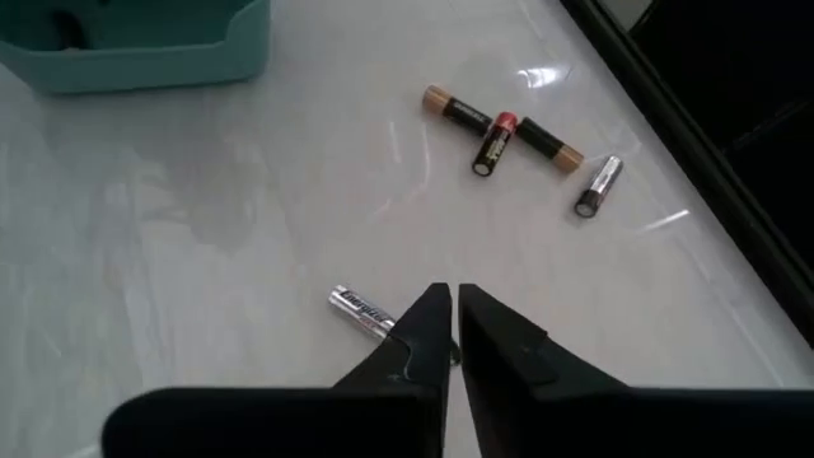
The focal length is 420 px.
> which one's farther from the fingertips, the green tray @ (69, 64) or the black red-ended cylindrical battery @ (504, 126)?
The green tray
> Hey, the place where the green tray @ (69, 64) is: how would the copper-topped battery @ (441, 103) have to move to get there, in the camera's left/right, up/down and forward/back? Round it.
0.20 meters left, 0.00 meters up, 0.06 meters back
